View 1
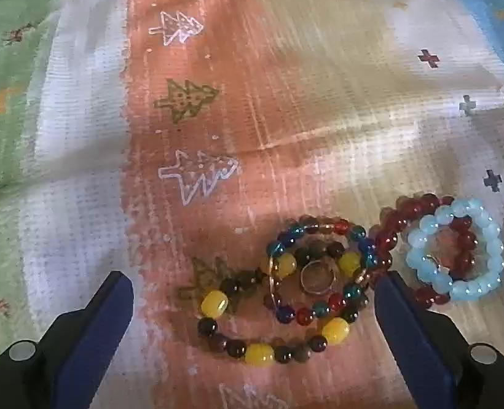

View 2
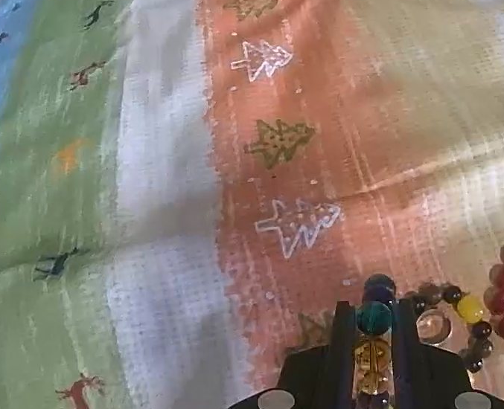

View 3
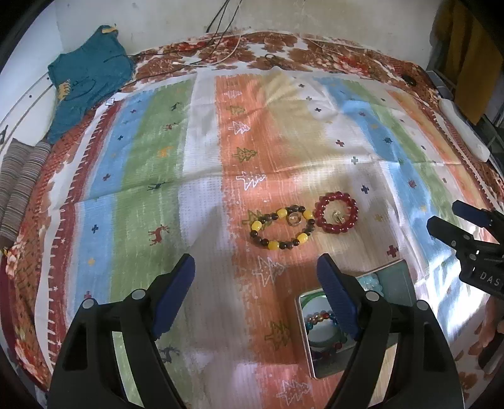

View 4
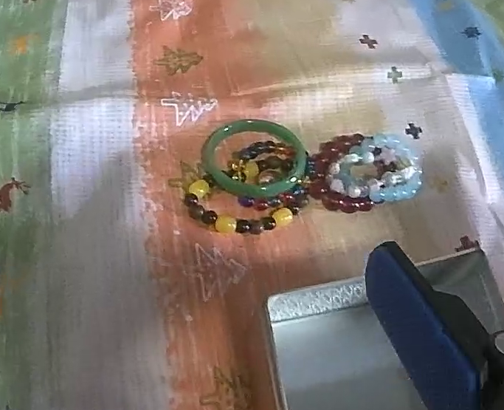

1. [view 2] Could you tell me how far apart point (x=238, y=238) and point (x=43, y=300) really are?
12.5 centimeters.
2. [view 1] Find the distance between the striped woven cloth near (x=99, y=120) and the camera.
23.0 centimeters.
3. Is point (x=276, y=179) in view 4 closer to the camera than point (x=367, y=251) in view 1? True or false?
False.
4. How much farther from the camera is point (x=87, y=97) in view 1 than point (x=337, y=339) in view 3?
5.4 centimeters.
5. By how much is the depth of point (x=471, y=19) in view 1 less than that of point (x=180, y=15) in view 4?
11.8 centimeters.
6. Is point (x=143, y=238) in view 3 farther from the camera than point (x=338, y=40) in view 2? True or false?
False.
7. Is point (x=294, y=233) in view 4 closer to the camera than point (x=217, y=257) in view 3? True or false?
False.
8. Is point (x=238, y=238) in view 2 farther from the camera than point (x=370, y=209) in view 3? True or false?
False.
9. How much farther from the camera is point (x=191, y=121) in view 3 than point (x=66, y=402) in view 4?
12.8 centimeters.
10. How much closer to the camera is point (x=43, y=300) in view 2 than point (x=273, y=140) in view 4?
10.8 centimeters.
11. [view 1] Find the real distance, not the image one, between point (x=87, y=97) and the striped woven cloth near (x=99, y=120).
2.3 centimeters.
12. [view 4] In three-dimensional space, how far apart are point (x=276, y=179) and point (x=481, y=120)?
22.0 centimeters.
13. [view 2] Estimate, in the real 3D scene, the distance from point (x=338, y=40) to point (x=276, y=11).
6.1 centimeters.
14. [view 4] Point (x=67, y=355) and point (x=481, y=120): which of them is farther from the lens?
Point (x=481, y=120).
